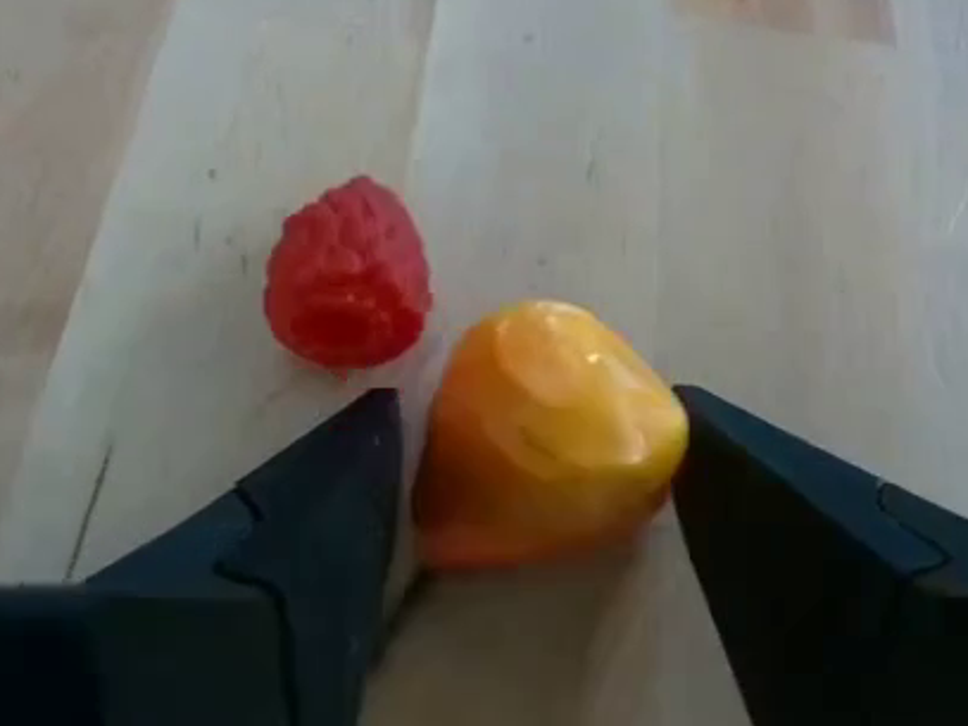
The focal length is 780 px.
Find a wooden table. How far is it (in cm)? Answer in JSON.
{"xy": [862, 158], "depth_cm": 13.6}
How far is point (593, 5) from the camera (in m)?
0.145
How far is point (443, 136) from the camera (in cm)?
13.2
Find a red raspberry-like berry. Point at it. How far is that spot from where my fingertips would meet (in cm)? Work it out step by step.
Where the fingertips would meet: pixel (552, 429), depth ≈ 10.9 cm
Red raspberry-like berry: pixel (348, 272), depth ≈ 9.8 cm
Forward = object depth - fingertip depth = 9.8 - 10.9 = -1.1 cm
Right of the fingertips ≈ -2.7 cm
Down from the fingertips ≈ -2.2 cm
Straight-line distance = √(forward² + right² + down²) = √((-1.1)² + (-2.7)² + (-2.2)²) = 3.7 cm
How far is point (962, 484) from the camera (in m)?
0.114
